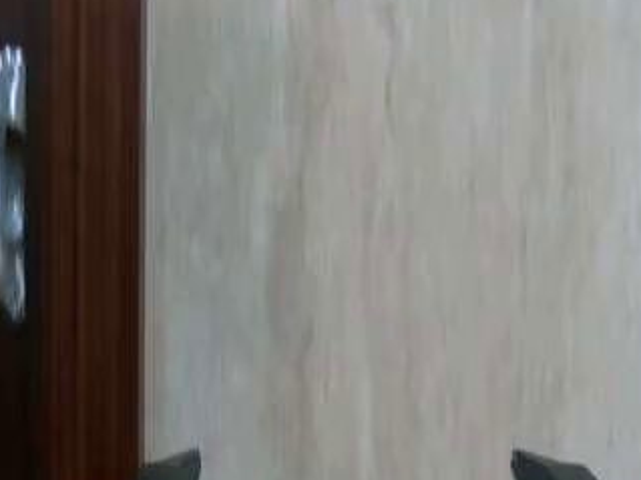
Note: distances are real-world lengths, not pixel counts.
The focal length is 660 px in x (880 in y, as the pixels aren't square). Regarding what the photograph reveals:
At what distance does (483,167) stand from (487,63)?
1.98 inches

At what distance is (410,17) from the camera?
0.419 m

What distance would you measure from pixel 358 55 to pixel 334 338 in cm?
13.6

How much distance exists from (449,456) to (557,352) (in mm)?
87

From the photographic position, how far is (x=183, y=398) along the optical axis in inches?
16.28

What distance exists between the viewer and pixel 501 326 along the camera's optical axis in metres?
0.422

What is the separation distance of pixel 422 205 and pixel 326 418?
11.9cm

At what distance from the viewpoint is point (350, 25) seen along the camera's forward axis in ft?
1.368

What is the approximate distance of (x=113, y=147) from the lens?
385 mm

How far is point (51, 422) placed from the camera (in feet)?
1.292

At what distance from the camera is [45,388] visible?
1.311 ft

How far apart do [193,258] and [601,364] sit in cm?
26.9

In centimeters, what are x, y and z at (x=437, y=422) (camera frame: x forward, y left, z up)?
(42.1, -7.5, -8.8)

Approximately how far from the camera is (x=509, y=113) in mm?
421

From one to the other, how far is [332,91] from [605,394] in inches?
9.11

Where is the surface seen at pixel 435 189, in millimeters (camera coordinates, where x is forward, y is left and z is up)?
(420, -74, 24)

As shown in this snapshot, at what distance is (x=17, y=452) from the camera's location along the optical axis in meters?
0.502

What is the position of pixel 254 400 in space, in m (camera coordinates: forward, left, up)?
(0.416, 0.042, -0.076)
